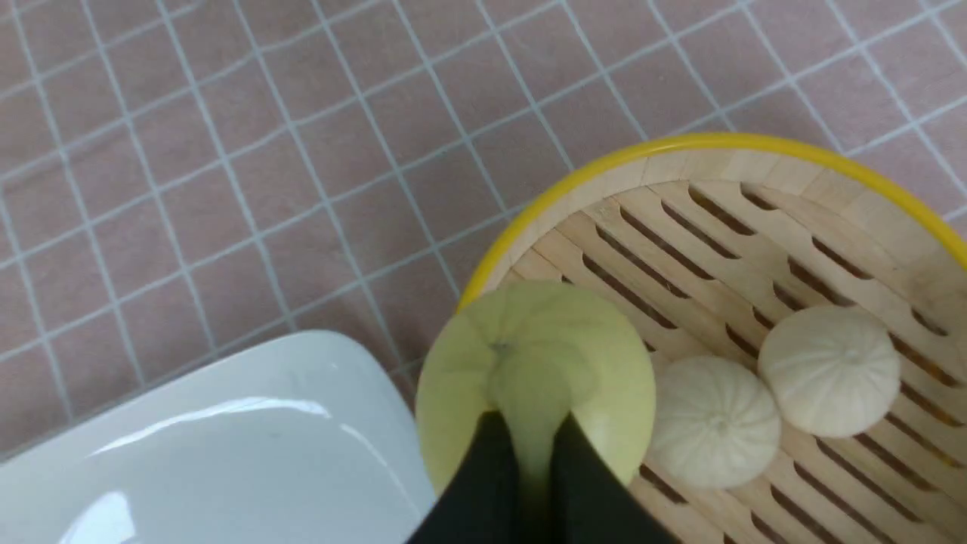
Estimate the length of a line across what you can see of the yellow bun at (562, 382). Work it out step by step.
Physical size ≈ 4.4 cm
Edge pixels: (418, 391), (653, 377)
Size in pixels = √((653 - 418)² + (391 - 377)²) = 235 px
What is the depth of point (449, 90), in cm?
36.7
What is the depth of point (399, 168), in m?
0.36
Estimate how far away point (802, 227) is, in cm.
30.4
